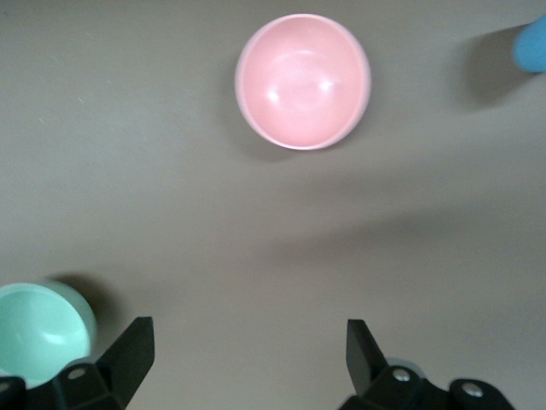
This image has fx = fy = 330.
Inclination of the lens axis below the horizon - 79 deg
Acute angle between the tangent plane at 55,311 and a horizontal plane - 9 deg
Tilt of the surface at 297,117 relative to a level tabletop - 19 deg
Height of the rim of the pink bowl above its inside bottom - 41 millimetres
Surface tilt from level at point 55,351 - 21 deg
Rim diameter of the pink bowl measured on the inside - 128 millimetres
